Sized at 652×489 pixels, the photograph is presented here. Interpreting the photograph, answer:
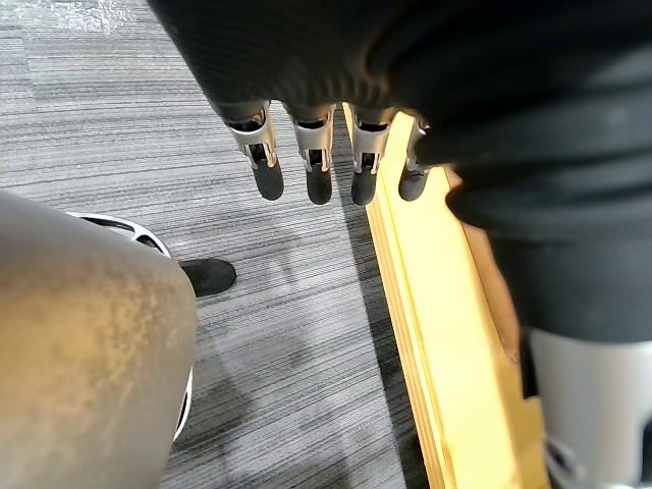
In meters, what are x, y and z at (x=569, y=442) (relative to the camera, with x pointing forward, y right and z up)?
(0.065, 0.049, -0.039)

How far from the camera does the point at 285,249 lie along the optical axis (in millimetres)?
612

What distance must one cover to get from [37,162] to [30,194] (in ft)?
0.164

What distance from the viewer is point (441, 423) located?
1.590ft

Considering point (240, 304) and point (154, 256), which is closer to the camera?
point (154, 256)

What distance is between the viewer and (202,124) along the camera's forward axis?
570 mm

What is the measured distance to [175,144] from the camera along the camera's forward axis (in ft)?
1.800

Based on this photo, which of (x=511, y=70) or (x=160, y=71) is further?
(x=160, y=71)

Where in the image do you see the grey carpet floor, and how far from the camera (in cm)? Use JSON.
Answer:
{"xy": [121, 153], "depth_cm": 51.4}

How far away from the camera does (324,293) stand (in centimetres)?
63.6

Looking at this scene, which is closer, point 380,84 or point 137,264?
point 380,84

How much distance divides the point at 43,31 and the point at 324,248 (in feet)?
1.932

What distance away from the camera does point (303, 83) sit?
76 millimetres

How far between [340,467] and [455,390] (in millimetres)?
301

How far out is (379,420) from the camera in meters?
0.664

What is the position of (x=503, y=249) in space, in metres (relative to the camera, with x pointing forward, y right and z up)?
(0.066, 0.035, 0.001)

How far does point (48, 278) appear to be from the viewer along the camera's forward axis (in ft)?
0.296

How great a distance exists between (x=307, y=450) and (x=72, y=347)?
0.616 m
